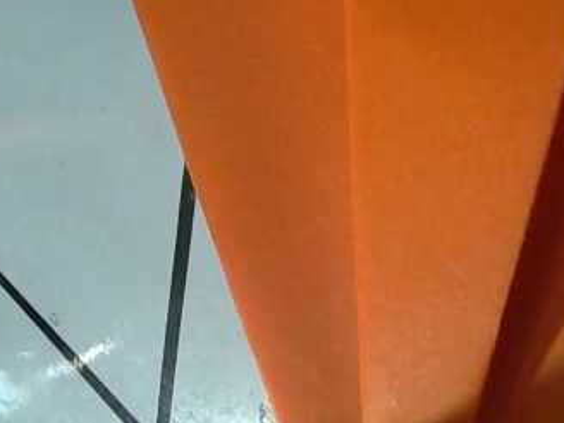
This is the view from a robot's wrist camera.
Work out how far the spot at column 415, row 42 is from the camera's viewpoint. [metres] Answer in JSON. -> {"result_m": 0.069}
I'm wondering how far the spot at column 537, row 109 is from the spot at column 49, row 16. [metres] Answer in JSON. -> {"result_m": 0.102}
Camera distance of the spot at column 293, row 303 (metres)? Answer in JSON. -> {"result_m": 0.090}
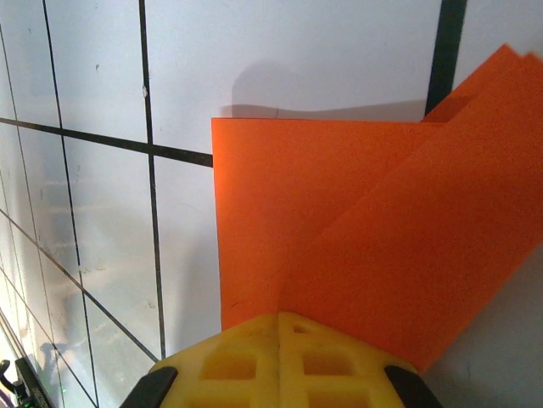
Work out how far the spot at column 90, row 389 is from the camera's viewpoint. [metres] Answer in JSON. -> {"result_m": 0.249}
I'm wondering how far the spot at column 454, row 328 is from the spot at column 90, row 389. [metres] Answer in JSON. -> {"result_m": 0.278}
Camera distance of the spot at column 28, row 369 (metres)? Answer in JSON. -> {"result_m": 0.429}
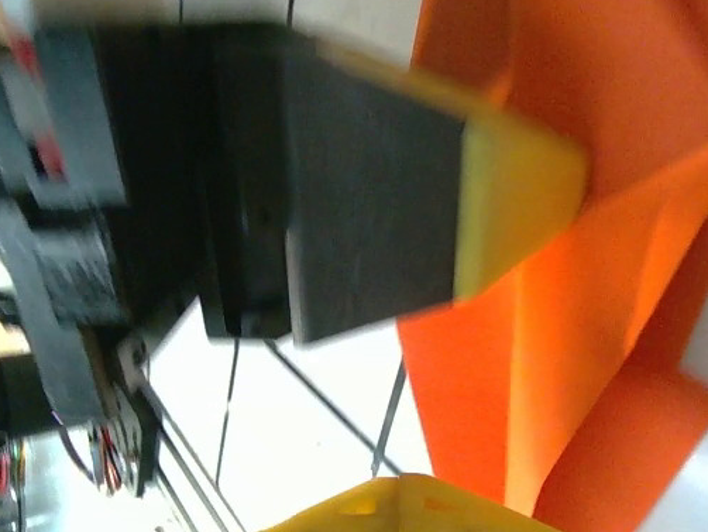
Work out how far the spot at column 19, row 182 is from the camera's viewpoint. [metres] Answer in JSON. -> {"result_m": 0.086}
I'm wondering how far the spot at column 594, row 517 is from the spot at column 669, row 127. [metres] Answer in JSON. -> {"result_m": 0.089}
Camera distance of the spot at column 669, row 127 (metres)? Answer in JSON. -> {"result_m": 0.108}
